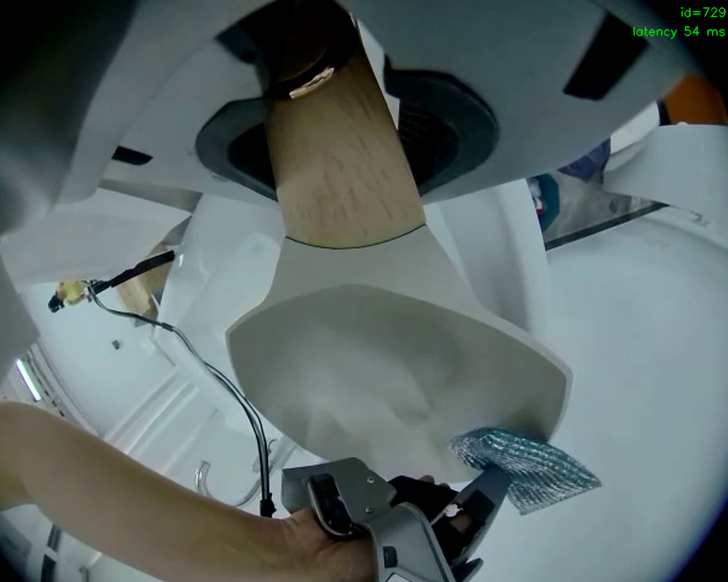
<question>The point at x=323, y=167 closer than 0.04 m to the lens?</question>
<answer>nope</answer>
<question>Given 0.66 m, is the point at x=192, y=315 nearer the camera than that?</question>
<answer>yep</answer>
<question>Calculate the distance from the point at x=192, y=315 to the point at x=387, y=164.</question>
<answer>0.550 m</answer>
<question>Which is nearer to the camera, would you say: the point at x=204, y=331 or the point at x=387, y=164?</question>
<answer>the point at x=387, y=164</answer>
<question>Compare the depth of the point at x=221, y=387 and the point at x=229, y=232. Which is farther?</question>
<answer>the point at x=221, y=387</answer>
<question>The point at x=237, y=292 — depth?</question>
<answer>0.321 m</answer>
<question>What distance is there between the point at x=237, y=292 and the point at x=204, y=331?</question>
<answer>0.207 m</answer>
